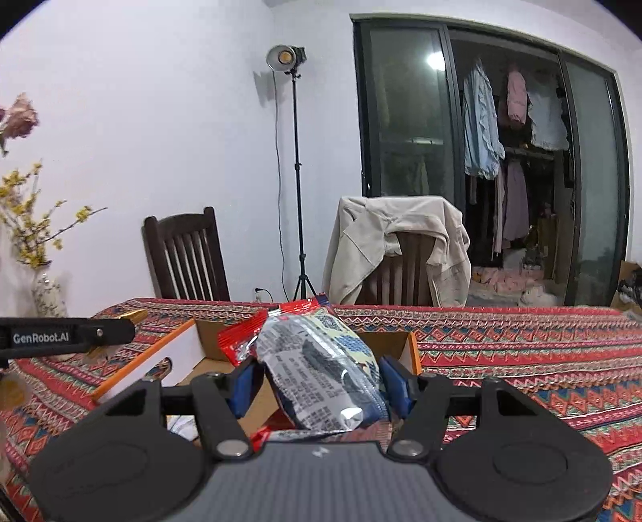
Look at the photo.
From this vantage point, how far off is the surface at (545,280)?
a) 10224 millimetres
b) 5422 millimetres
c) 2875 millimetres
c
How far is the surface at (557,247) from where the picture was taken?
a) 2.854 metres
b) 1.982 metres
a
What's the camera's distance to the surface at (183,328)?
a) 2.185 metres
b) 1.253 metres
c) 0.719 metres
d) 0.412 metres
d
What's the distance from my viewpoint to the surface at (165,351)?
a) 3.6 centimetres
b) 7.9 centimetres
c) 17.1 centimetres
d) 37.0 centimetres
d
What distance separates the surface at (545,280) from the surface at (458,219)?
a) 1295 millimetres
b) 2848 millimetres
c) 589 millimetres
b
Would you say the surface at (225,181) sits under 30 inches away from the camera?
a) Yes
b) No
b
